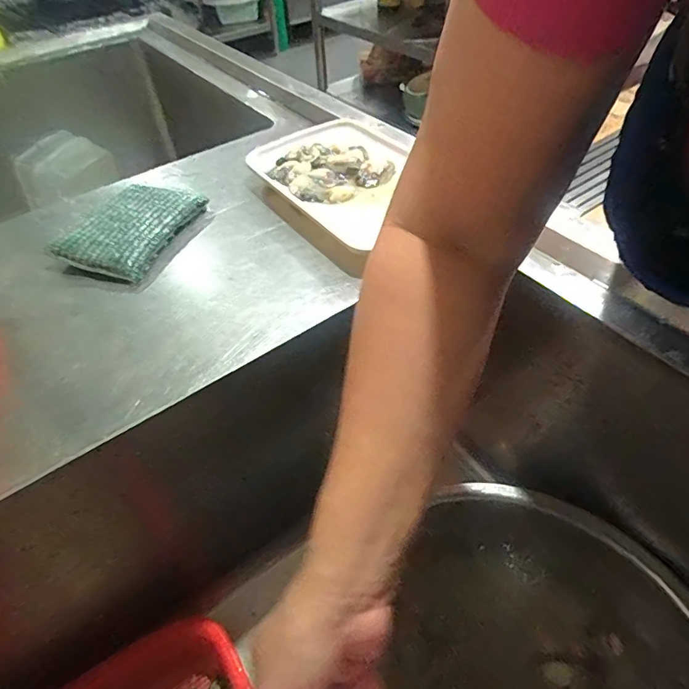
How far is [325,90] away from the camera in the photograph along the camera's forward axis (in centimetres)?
201.5

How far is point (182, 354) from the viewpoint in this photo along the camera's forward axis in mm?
321

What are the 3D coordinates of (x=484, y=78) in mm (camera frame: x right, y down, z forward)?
(66, -126, 224)

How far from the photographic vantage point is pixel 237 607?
0.457 m

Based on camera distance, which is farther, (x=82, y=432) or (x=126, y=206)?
(x=126, y=206)

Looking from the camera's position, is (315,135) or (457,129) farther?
(315,135)

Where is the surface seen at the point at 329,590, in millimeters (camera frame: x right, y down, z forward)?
(-8, 132, 254)

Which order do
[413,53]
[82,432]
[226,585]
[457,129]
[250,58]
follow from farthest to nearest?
[250,58]
[413,53]
[226,585]
[82,432]
[457,129]

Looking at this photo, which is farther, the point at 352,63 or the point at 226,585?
the point at 352,63

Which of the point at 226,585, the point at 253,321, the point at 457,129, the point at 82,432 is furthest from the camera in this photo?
the point at 226,585

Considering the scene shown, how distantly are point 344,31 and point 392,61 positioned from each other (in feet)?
0.802

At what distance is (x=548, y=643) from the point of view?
0.412m

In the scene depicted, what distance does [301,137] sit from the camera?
487mm

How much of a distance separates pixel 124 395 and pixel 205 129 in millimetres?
906

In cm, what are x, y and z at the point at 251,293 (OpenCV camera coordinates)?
(-7.1, -3.9, 35.8)

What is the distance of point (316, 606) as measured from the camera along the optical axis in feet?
0.829

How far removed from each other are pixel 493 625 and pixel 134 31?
101.1cm

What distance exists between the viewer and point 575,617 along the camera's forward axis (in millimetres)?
422

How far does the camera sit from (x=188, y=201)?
1.416 ft

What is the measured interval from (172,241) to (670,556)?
0.523 m

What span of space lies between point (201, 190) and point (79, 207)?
116mm

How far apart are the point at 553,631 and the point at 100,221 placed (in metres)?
0.533

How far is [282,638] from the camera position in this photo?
0.824ft
